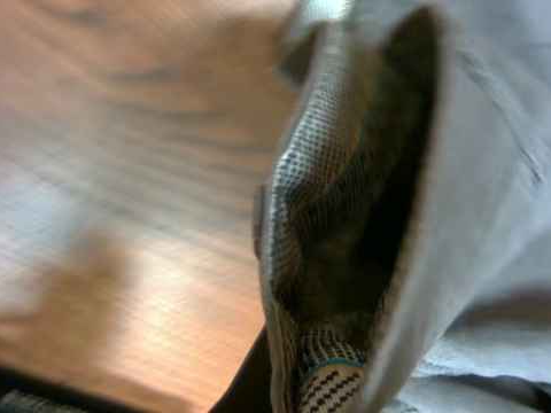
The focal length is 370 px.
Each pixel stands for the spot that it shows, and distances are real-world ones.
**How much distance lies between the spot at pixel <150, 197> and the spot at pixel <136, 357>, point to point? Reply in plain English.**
distance from the spot at pixel <150, 197> to the spot at pixel <136, 357> is roughly 4.6 inches

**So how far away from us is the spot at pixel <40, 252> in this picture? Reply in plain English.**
The distance between the lens and the spot at pixel <40, 252> is 8.2 inches.

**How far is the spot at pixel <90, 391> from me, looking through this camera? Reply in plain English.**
From where the picture was taken, the spot at pixel <90, 391> is about 10.0 inches away.

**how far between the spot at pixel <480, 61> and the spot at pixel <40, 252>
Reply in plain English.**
Straight-line distance, the spot at pixel <480, 61> to the spot at pixel <40, 252>: 10.6 inches.

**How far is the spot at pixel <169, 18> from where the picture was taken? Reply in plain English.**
Along the camera's viewing axis, the spot at pixel <169, 18> is 6.9 inches out.

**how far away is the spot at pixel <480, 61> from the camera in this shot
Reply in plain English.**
The scene depth at the spot at pixel <480, 61> is 8.1 inches.

